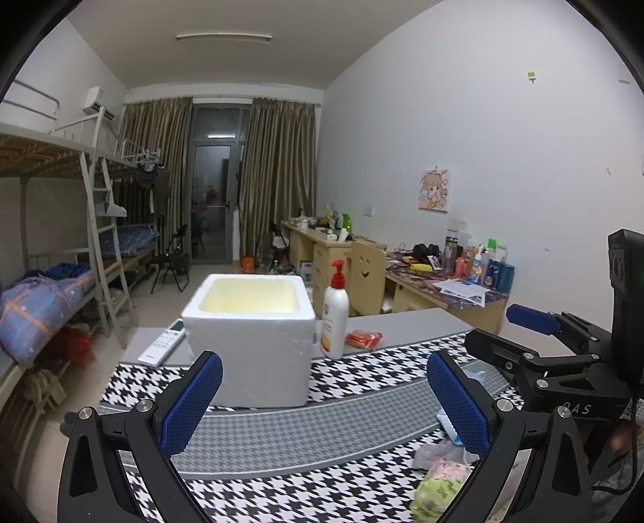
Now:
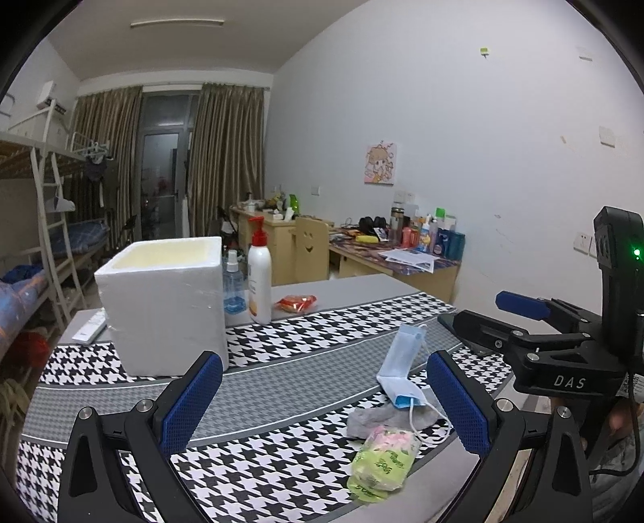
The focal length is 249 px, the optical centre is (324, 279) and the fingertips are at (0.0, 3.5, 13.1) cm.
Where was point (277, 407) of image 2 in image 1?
[352, 440]
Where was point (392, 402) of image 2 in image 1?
[451, 439]
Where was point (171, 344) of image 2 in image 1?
[257, 382]
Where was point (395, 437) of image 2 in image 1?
[452, 469]
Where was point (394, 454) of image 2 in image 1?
[450, 483]
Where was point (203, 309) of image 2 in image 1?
[295, 355]
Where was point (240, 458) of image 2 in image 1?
[322, 485]
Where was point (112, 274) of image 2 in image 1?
[202, 318]
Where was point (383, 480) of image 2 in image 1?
[441, 504]
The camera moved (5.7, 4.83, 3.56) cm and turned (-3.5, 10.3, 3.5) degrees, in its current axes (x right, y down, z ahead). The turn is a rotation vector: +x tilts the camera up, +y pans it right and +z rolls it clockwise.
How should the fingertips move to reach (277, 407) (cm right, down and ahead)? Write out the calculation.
Match in image 1: (352, 440)
Lens distortion: too large to triangulate
Estimated depth ≈ 27.3 cm
Right of the camera ≈ -5.8 cm
Down from the camera ≈ 15.7 cm
From the fingertips = (right, down, depth) - fingertips = (-5.8, 15.7, 27.3) - (0.0, 3.5, 13.1) = (-5.8, 12.2, 14.2) cm
Between the fingers? no
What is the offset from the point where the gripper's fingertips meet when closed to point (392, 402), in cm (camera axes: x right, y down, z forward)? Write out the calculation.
Match in image 1: (451, 439)
Lens distortion: too large to triangulate
Estimated depth ≈ 25.2 cm
Right of the camera ≈ 7.8 cm
Down from the camera ≈ 14.0 cm
From the fingertips = (right, down, depth) - fingertips = (7.8, 14.0, 25.2) - (0.0, 3.5, 13.1) = (7.8, 10.5, 12.1) cm
Between the fingers? no
